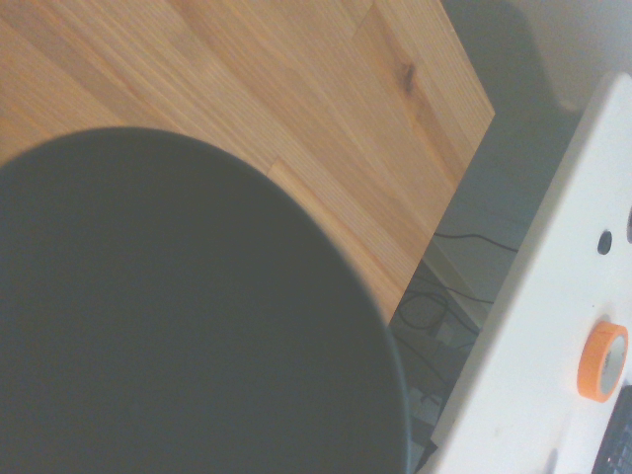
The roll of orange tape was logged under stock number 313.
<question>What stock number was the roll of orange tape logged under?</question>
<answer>313</answer>
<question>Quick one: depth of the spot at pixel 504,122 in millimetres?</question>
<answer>1006mm from the camera.</answer>
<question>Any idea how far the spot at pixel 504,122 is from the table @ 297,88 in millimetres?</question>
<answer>The distance is about 733mm.</answer>
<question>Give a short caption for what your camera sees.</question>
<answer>Dark round object over a wooden tabletop</answer>
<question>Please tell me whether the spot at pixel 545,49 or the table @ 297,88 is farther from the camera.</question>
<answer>The spot at pixel 545,49, by depth.</answer>
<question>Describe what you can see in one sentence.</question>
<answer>A large dark round shape covers the lower left of the view, in front of a wooden surface, with cables on the floor beyond it and a white surface holding a roll of orange tape on the right.</answer>
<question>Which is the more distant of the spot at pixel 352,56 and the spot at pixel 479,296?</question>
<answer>It would be the spot at pixel 479,296.</answer>
